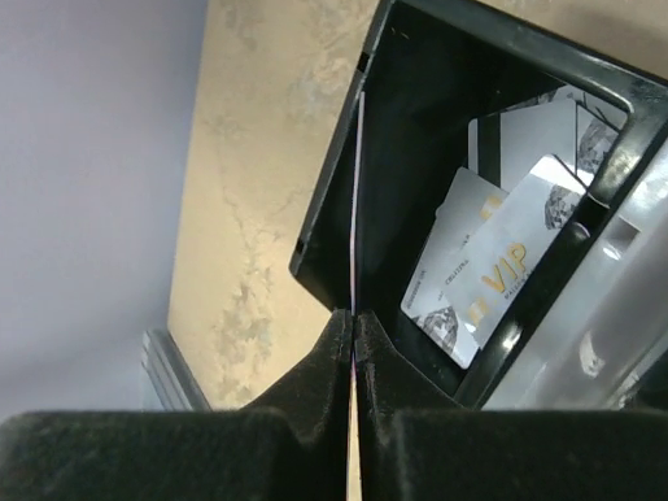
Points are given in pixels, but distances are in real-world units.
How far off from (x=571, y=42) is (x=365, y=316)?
0.09m

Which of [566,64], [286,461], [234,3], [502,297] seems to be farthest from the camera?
[234,3]

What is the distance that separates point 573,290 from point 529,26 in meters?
0.07

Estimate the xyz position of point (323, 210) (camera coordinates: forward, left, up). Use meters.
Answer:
(0.232, 0.004, 0.018)

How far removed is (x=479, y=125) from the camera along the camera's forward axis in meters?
0.24

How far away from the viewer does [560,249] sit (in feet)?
0.45

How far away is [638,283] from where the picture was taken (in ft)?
0.43

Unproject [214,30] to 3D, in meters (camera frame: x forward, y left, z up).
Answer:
(0.511, 0.117, 0.216)

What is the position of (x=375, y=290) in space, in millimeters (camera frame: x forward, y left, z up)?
(286, -24, -22)

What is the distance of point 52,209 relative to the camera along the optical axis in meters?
0.57

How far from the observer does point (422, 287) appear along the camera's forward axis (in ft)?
0.89

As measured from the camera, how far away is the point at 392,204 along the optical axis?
253 mm

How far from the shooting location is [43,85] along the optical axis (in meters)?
0.51

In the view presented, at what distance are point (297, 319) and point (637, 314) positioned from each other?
28.6 centimetres

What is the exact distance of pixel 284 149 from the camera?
409 mm

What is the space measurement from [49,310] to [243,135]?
35.1cm

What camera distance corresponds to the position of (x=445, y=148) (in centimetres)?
24.6

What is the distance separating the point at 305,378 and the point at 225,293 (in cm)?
43.5

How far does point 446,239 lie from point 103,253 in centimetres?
49.3

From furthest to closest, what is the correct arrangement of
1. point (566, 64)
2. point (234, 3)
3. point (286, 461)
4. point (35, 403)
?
point (35, 403), point (234, 3), point (566, 64), point (286, 461)

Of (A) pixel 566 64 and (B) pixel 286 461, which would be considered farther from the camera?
(A) pixel 566 64

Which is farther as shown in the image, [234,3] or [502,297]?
[234,3]

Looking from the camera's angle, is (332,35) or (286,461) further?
(332,35)
